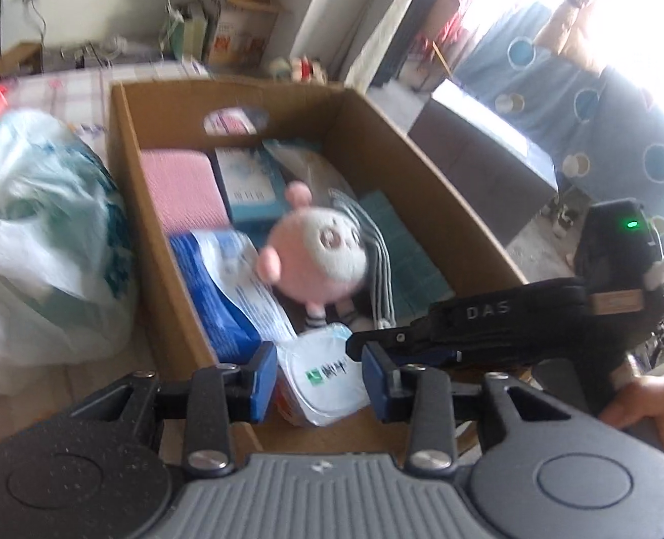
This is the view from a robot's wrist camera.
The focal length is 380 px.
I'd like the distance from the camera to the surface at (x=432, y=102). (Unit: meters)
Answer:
1.145
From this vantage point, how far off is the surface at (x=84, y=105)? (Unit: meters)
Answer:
0.385
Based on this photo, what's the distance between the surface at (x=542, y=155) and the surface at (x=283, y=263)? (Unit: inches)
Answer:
54.5
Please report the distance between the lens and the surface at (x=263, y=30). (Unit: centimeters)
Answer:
146.9
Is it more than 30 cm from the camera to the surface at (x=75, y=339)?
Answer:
no
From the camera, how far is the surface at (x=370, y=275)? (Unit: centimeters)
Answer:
32.5
